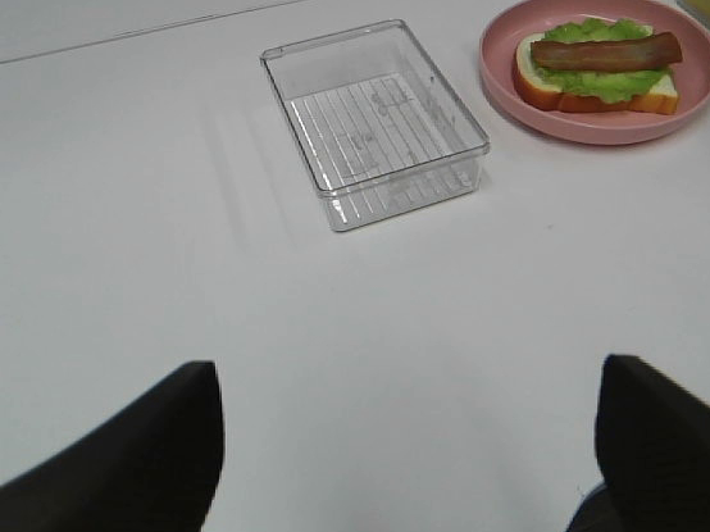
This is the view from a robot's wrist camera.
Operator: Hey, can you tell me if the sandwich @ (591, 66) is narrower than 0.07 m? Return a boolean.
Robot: false
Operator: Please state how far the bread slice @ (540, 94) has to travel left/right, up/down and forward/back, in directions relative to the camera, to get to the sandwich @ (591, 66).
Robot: 0.044 m right, then 0.024 m up, then 0.000 m back
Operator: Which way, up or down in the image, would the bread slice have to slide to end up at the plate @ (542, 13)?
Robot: up
